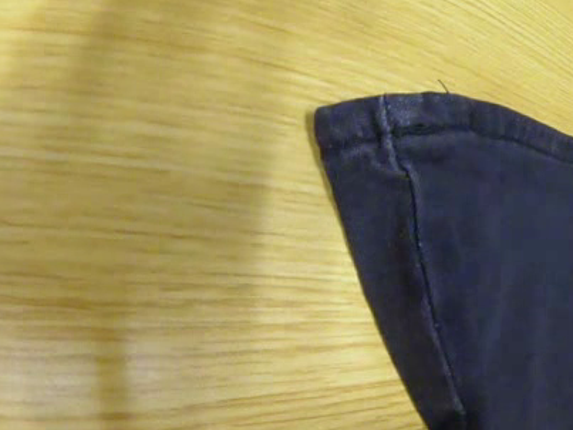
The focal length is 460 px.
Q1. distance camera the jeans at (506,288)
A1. 14.5 cm

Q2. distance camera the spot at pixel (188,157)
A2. 11.4 cm

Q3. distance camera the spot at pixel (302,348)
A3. 11.9 cm

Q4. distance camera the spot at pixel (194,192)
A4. 11.3 cm

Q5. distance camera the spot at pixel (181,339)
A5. 10.7 cm

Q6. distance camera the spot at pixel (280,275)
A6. 11.9 cm

